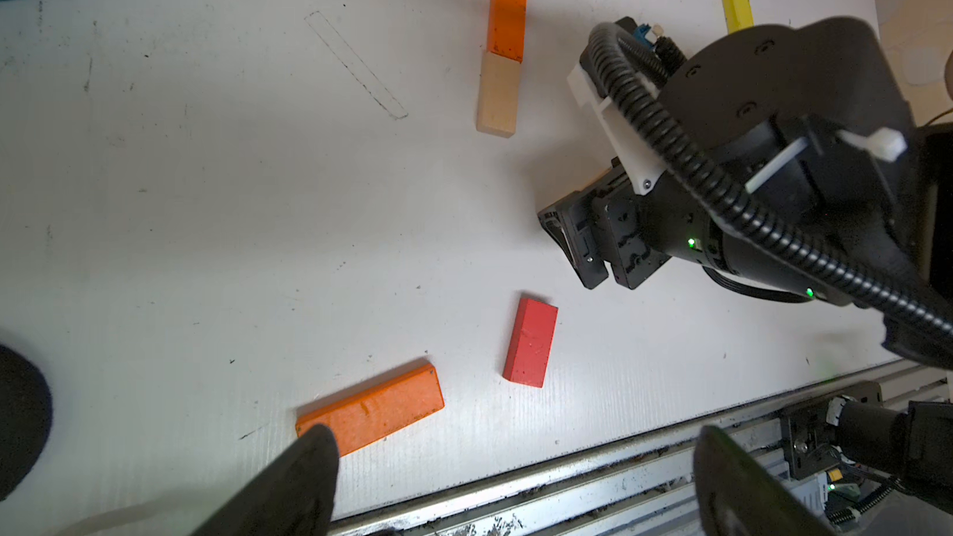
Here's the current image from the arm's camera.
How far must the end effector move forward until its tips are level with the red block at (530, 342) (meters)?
0.168 m
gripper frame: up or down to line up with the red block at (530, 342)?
down
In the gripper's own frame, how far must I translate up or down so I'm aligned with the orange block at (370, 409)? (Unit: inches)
down: 4.9 in
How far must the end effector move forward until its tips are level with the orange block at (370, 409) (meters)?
0.111 m
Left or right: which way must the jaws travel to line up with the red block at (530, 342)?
right
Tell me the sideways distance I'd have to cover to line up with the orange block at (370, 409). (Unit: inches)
left: 3.7 in
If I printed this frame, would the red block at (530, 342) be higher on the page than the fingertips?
yes
